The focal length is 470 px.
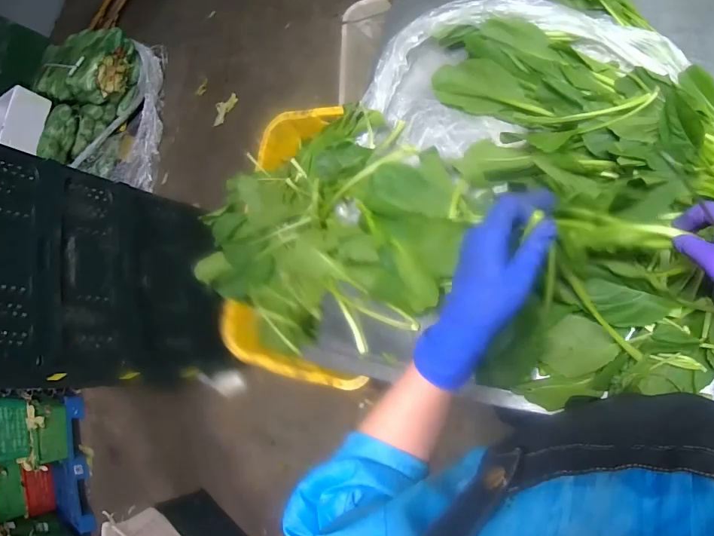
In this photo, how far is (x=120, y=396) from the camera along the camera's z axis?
213.2cm

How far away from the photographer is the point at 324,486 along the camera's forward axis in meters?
0.351

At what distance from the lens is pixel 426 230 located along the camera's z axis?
534 mm

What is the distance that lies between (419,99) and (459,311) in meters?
0.428

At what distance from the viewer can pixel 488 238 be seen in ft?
1.114

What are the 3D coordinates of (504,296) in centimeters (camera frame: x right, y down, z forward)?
(10.8, 2.1, 32.9)

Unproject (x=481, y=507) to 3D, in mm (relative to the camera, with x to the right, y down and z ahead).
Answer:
(63, 134, 229)

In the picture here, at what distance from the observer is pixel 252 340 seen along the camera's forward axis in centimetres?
104.5

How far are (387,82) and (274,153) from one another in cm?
47.7

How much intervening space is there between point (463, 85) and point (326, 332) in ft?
1.324

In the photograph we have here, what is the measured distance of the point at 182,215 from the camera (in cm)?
159.7

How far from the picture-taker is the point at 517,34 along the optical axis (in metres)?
0.545

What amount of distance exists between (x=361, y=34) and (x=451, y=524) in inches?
58.30

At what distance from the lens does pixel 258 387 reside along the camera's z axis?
1737 millimetres

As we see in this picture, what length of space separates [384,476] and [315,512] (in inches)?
2.80

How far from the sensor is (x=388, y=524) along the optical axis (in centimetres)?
22.8

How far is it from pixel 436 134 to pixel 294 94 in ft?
5.104

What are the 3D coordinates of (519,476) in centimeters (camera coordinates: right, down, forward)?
(8.7, 12.0, 23.5)
